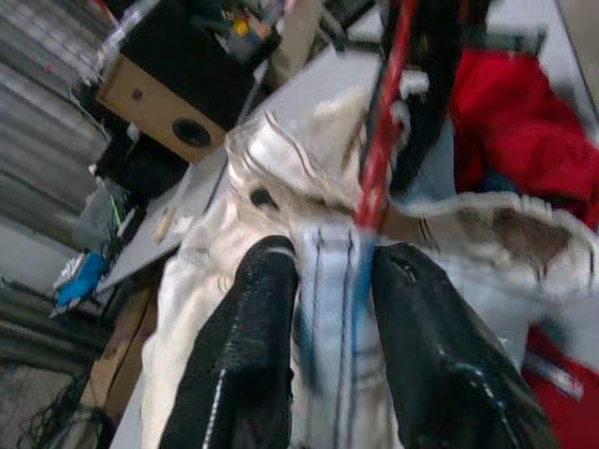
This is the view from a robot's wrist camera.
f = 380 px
Relative to the camera, the surface at x=120, y=80 sits at a depth of 935 mm.
The photo places the surface at x=554, y=341 at a depth of 226 mm.
The surface at x=127, y=82 has a depth from the camera of 945 mm.
The distance separating the surface at x=504, y=260 and the surface at x=127, y=82 is roughly 991 mm.
The estimated depth of the surface at x=443, y=156 from the camera is 235 mm.
Comparing the surface at x=575, y=389 with the surface at x=249, y=340, the object at greater depth is the surface at x=575, y=389.
